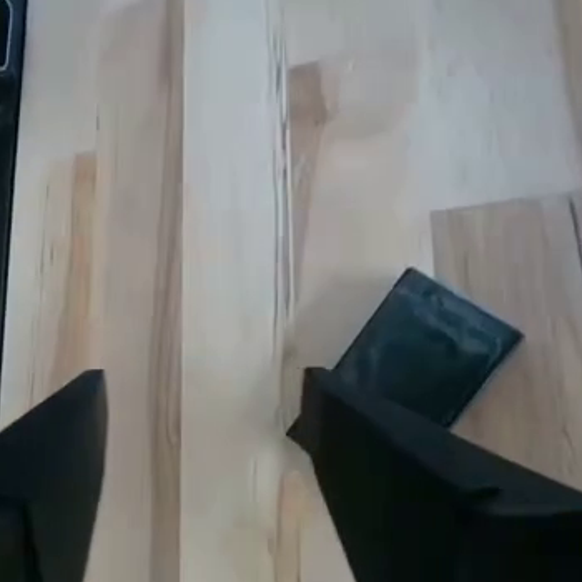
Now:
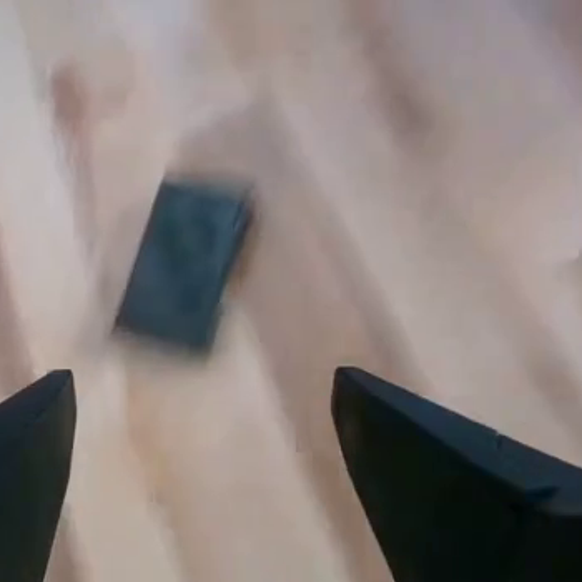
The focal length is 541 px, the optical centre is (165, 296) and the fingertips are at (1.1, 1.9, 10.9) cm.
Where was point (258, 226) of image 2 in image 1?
[510, 366]
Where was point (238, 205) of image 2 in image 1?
[501, 342]
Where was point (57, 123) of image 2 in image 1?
[285, 129]
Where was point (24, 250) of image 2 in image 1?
[208, 276]
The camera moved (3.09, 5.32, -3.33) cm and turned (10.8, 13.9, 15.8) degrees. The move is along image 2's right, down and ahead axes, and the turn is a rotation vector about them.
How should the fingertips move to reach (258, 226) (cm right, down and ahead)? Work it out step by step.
Match in image 1: (510, 366)
Lens distortion: small
Without the rotation = (510, 366) rotated by (-10.8, -13.9, -15.8) degrees = (373, 385)
Shift in y = 385 - 226 = 159 px
Pixels from centre = 385 - 296 = 89 px
Depth = (focal length * move down - pixels from centre * move ahead) / shift = (541 * 5.32 - 89 * (-3.33)) / 159 = (2878.12 - (-296.37)) / 159 = 3174.49 / 159 = 20.0 cm
Right of the camera = (x - centre x) * depth / focal length = (258 - 165) * 20.0 / 541 = 3.4 cm
Down from the camera = (y - centre y) * depth / focal length = (226 - 296) * 20.0 / 541 = -2.6 cm
From the fingertips = (right, down, depth) - fingertips = (3.4, -2.6, 20.0) - (1.1, 1.9, 10.9) = (2.3, -4.5, 9.1) cm
Between the fingers? no
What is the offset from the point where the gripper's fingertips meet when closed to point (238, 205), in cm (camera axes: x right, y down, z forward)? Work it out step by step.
Match in image 1: (501, 342)
Lens distortion: small
Without the rotation = (501, 342) rotated by (-10.8, -13.9, -15.8) degrees = (358, 367)
Shift in y = 367 - 205 = 162 px
Pixels from centre = 367 - 296 = 71 px
Depth = (focal length * move down - pixels from centre * move ahead) / shift = (541 * 5.32 - 71 * (-3.33)) / 162 = (2878.12 - (-236.43)) / 162 = 3114.55 / 162 = 19.2 cm
Right of the camera = (x - centre x) * depth / focal length = (238 - 165) * 19.2 / 541 = 2.6 cm
Down from the camera = (y - centre y) * depth / focal length = (205 - 296) * 19.2 / 541 = -3.2 cm
From the fingertips = (right, down, depth) - fingertips = (2.6, -3.2, 19.2) - (1.1, 1.9, 10.9) = (1.5, -5.1, 8.3) cm
Between the fingers? no
